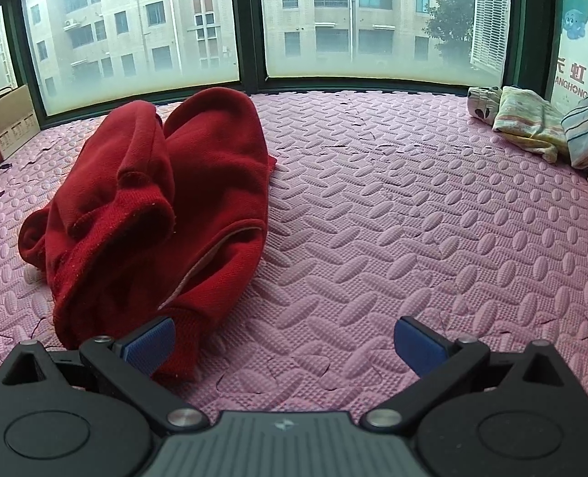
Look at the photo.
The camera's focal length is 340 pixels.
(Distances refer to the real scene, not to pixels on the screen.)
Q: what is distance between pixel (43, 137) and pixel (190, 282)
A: approx. 68.7 cm
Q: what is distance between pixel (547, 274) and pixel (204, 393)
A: approx. 26.4 cm
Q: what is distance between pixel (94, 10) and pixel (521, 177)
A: approx. 88.8 cm
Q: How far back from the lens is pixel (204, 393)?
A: approx. 16.5 cm
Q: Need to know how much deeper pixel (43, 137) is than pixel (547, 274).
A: approx. 37.5 cm
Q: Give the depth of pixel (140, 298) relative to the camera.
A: approx. 18.8 cm
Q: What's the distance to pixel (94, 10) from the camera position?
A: approx. 54.7 cm
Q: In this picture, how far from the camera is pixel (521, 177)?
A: approx. 34.0 cm
